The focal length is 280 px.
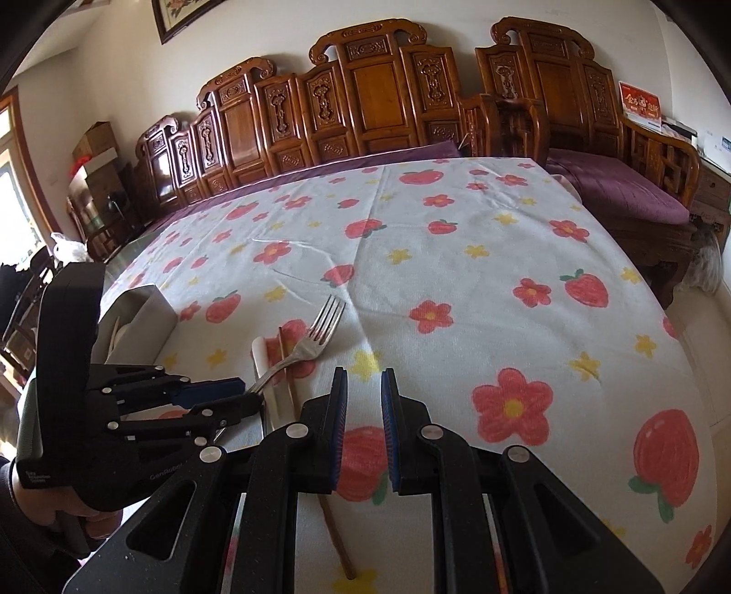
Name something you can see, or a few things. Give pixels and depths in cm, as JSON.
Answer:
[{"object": "fork", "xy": [315, 341], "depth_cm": 23.1}, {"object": "tray", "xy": [146, 315], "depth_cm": 25.5}]

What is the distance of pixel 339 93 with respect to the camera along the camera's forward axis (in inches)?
38.24

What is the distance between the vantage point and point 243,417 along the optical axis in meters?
0.178

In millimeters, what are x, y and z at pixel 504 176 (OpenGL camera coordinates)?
(245, 230, -409)

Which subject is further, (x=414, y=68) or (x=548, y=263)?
(x=414, y=68)

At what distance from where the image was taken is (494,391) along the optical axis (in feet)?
0.542

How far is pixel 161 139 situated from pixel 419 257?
6.345ft

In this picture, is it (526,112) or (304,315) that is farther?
(526,112)

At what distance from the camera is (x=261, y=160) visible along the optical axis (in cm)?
120.6

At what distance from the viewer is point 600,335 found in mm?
166

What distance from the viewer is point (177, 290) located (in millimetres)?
369

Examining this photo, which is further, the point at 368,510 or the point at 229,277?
the point at 229,277

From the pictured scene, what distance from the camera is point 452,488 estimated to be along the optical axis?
2.18 inches

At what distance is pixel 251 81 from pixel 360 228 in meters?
1.310

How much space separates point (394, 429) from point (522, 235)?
285 millimetres

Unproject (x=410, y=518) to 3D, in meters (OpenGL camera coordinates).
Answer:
(0.025, -0.115, -0.121)

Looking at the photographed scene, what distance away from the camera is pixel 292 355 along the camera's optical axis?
0.717 ft

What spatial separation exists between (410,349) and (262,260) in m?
0.248
